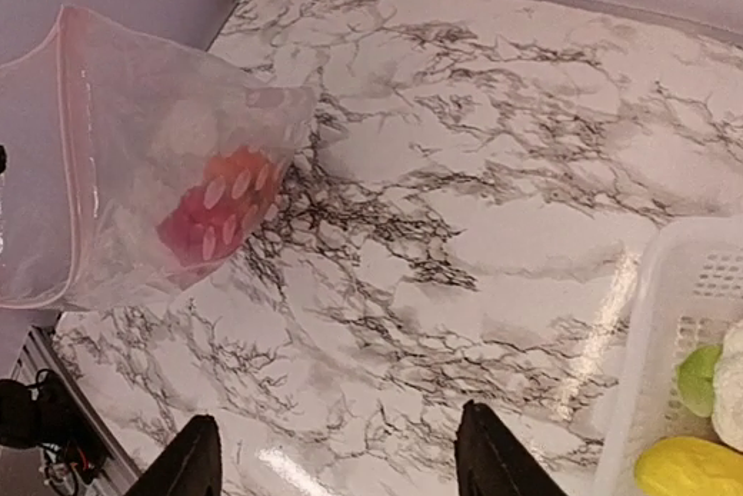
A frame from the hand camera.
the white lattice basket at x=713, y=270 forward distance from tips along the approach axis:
152 millimetres
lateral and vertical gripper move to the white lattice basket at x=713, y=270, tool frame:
268 millimetres right; 82 millimetres down
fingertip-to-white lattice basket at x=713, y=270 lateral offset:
268 millimetres right
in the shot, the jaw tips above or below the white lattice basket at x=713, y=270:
below
